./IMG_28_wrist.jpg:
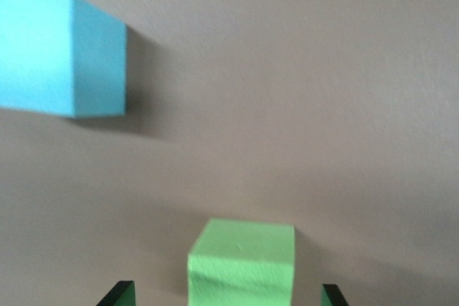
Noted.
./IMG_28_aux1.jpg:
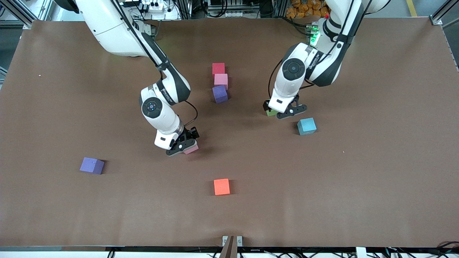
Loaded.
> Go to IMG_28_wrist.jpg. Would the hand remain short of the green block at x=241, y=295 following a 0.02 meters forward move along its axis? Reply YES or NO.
NO.
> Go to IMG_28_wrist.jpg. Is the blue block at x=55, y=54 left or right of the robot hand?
Looks like left.
